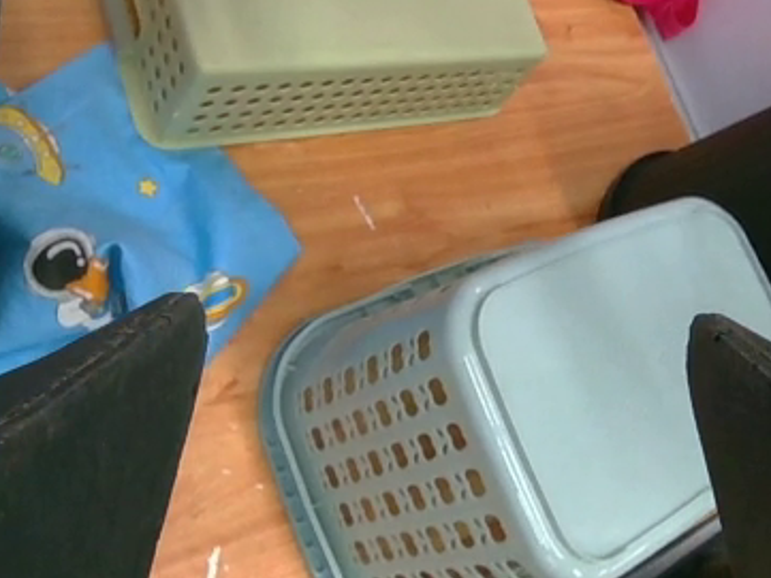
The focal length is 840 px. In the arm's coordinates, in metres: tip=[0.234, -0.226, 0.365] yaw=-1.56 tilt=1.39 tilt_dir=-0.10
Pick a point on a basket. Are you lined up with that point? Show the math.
Basket: pixel (479, 429)
Spot straight below the gripper: (86, 530)
Error right in the image ~ 0.129 m
Error up in the image ~ 0.038 m
Image right, in the arm's axes = (cos(yaw), sin(yaw)) = (cos(-1.56), sin(-1.56)) = (0.011, -1.000)
Image up, in the arm's axes = (-sin(yaw), cos(yaw)) = (1.000, 0.011)
Move = error right * image right + error up * image up = 0.129 * (0.011, -1.000) + 0.038 * (1.000, 0.011) = (0.039, -0.129) m
Goal = tip + move = (0.234, -0.226) + (0.039, -0.129) = (0.273, -0.355) m
Length of the move = sqrt(0.039**2 + (-0.129)**2) = 0.135 m
Lined up (within 0.02 m)? 0.135 >= 0.02, so no
